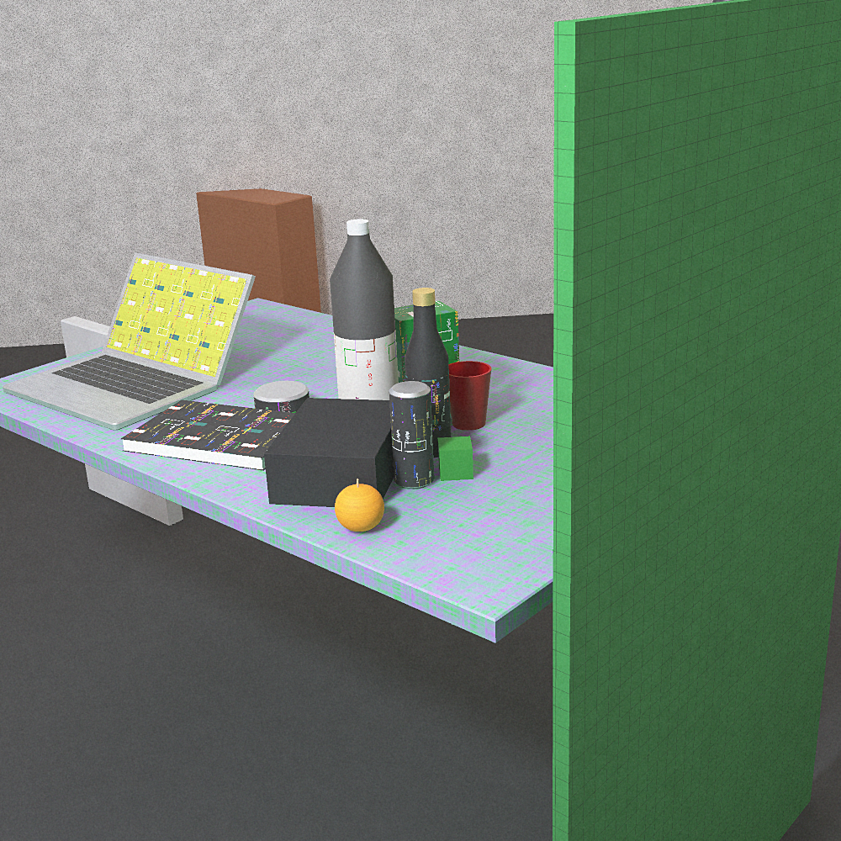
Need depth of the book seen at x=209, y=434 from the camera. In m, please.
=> Around 1.62 m
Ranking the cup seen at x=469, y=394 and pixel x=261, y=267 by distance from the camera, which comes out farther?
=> Pixel x=261, y=267
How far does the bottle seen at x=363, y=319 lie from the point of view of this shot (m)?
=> Around 1.55 m
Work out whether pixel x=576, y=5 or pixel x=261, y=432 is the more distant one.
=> Pixel x=576, y=5
